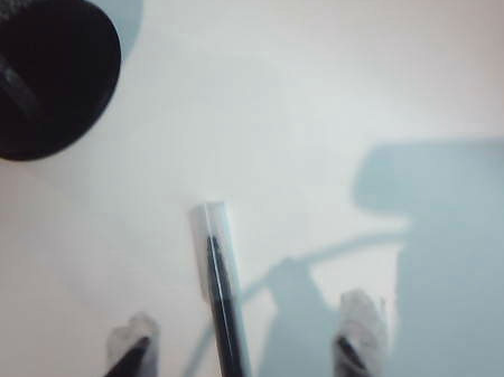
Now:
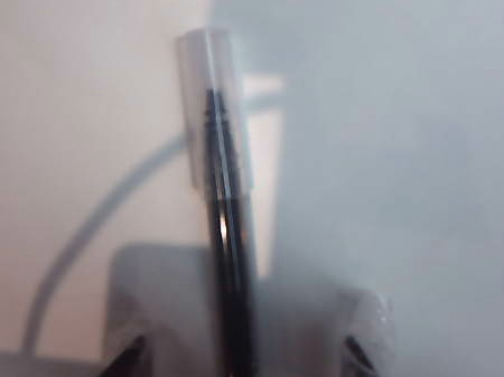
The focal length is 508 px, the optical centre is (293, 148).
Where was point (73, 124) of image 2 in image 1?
[140, 285]
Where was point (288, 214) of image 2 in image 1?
[266, 358]
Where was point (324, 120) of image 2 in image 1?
[294, 295]
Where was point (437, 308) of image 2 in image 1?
out of view
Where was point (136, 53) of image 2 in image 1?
[185, 242]
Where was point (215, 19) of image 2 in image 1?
[234, 226]
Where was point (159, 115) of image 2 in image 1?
[193, 283]
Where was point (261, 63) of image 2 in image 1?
[259, 255]
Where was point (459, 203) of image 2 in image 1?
[376, 359]
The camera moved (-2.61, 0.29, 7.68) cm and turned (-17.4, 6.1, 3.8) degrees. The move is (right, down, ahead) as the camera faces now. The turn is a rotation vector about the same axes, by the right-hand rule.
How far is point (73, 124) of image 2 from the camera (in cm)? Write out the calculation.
Match in image 1: (140, 285)
Lens distortion: small
Without the rotation = (140, 285) rotated by (17.4, -6.1, -3.8) degrees = (90, 141)
Disparity in x = 90 − 73 = 17 px
Pixels from centre = 90 − 293 = -203 px
Depth = (focal length × move right − pixels from centre × move ahead) / disparity = (508 × (-2.61) − (-203) × 7.68) / 17 = (-1325.88 − (-1559.04)) / 17 = 233.16 / 17 = 13.7 cm
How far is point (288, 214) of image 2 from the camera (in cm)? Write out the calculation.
Match in image 1: (266, 358)
Lens distortion: small
Without the rotation = (266, 358) rotated by (17.4, -6.1, -3.8) degrees = (223, 197)
Disparity in x = 223 − 288 = -65 px
Pixels from centre = 223 − 293 = -70 px
Depth = (focal length × move right − pixels from centre × move ahead) / disparity = (508 × (-2.61) − (-70) × 7.68) / (-65) = (-1325.88 − (-537.6)) / (-65) = -788.28 / (-65) = 12.1 cm
